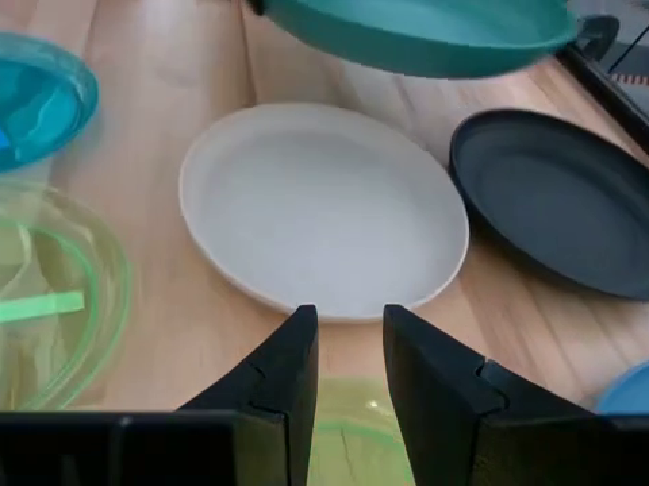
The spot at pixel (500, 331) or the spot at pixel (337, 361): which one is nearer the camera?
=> the spot at pixel (337, 361)
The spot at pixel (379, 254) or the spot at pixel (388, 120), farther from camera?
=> the spot at pixel (388, 120)
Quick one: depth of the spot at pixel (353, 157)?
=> 34.3 centimetres
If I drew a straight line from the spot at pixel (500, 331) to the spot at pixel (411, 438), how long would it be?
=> 20.2 centimetres
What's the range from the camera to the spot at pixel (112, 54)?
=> 35.9 centimetres
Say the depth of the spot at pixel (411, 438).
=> 8.7 centimetres
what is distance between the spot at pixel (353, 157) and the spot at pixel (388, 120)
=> 6.8 centimetres
